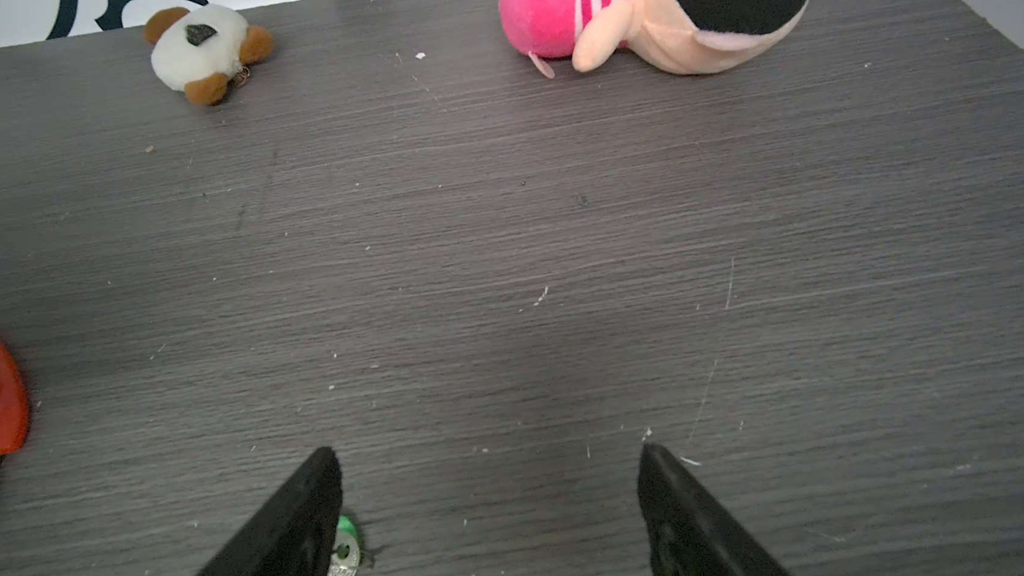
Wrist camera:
Which horizontal direction should the small white-and-brown plush toy be moved so that it is in the centre of the image, not off to one side?
Answer:
right
Does the small white-and-brown plush toy have a width smaller than 0.2 m? Answer yes or no.
Answer:
yes
